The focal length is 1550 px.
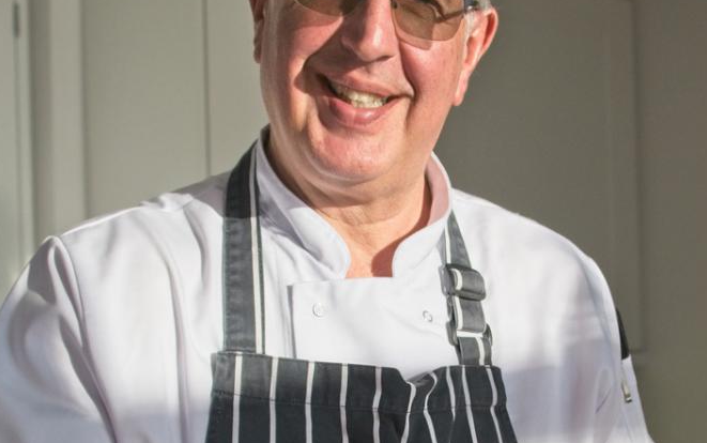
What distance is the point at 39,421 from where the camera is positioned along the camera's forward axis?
4.53 feet

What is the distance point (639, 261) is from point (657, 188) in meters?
0.20

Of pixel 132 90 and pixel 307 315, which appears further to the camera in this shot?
pixel 132 90

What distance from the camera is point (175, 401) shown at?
4.80ft

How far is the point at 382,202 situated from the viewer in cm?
161

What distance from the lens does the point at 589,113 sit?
3.93m

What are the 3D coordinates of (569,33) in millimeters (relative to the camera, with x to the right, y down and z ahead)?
(540, -471, 3864)

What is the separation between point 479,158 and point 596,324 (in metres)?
1.97

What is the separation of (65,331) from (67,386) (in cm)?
6

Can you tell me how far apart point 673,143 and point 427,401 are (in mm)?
2531

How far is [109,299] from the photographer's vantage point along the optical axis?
4.79 feet

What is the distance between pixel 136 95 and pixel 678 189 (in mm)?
1439

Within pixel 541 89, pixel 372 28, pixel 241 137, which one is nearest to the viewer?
pixel 372 28

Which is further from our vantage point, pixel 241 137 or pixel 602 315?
pixel 241 137

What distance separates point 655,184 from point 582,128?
0.86ft

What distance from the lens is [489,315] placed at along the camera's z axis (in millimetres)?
1696

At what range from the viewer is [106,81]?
337 cm

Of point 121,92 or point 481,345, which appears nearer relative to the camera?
point 481,345

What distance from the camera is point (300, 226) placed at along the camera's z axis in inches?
62.3

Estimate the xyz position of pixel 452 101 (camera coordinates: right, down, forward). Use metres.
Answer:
(0.10, -0.12, 1.61)

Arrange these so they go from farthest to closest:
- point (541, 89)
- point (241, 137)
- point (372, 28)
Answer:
1. point (541, 89)
2. point (241, 137)
3. point (372, 28)

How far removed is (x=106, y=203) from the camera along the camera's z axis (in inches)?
132

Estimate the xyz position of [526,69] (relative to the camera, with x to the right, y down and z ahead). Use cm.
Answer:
(42, -37, 377)
